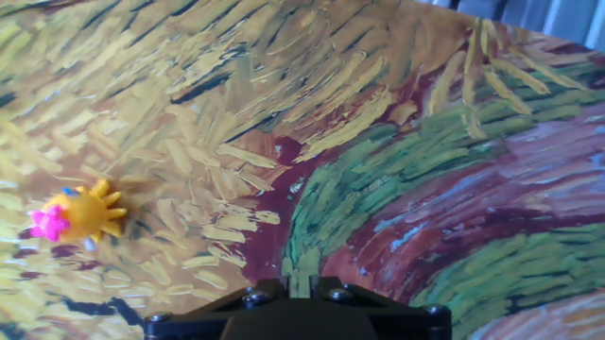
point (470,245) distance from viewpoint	15 in
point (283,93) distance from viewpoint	16 in
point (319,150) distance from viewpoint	15 in
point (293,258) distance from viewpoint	16 in
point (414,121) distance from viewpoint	15 in
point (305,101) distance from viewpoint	16 in
